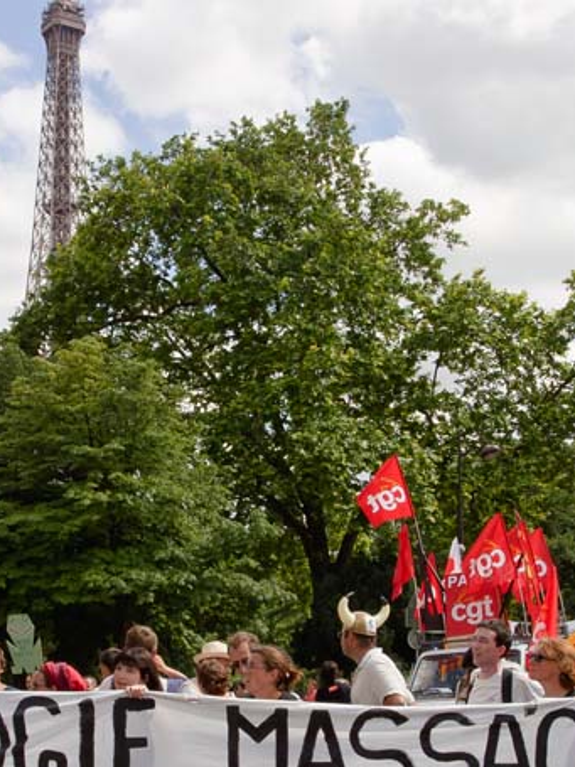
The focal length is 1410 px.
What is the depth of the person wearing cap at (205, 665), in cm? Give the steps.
Edges: (213, 640), (213, 696)
Physical span ≈ 32.5 cm
Apparent span = 696 - 640 = 56 px
Depth = focal length × physical span / apparent span = 1410 × 32.5 / 56 = 818.3 cm
